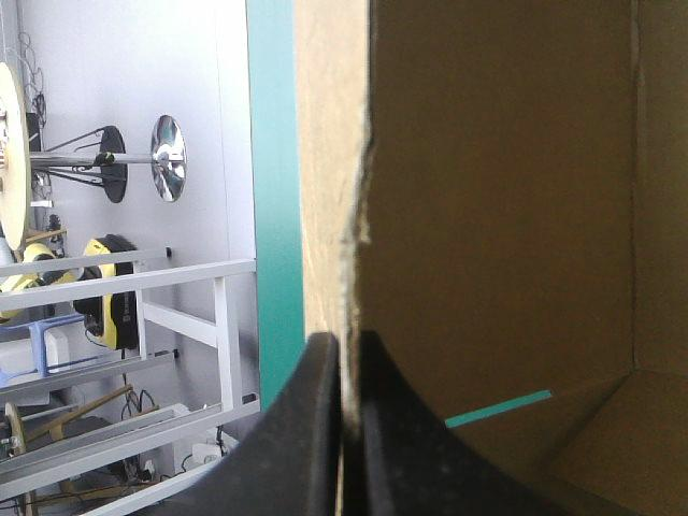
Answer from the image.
[INFO] range to pixel (390,444) (inches): 2.9
[INFO] closer: pixel (446,412) or pixel (235,491): pixel (235,491)
[INFO] pixel (446,412) to pixel (400,405) dist (inches): 5.3
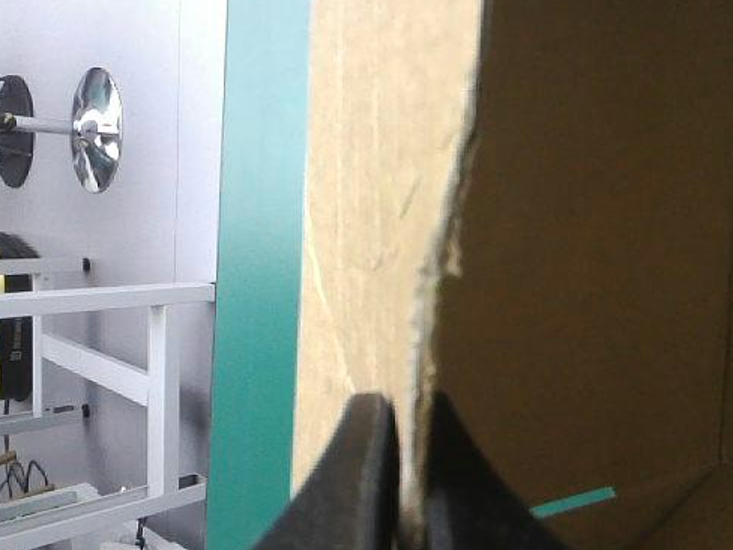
[INFO] range to pixel (538,502) (inches): 8.6
[INFO] pixel (526,519) to pixel (442,510) dist (inches): 0.4
